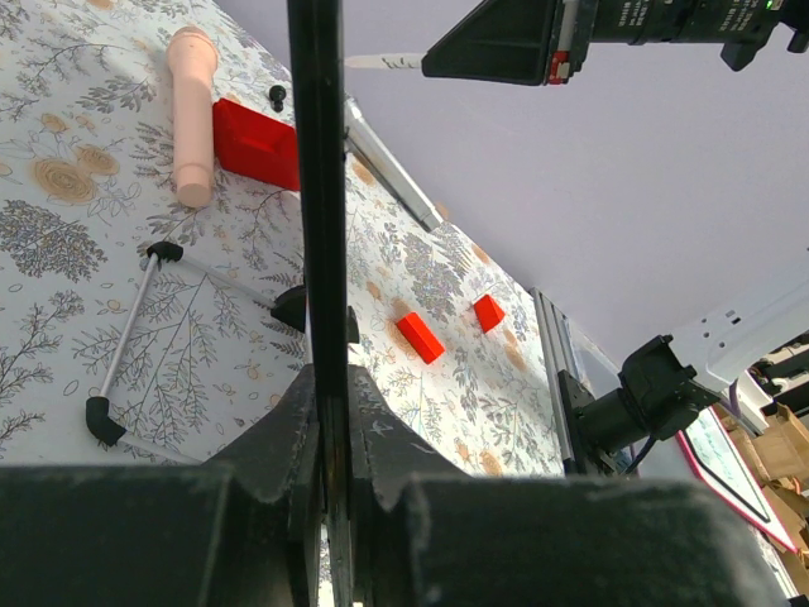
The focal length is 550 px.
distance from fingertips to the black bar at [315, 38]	10 cm
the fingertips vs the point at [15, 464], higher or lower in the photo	higher
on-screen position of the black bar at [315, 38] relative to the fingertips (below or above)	above
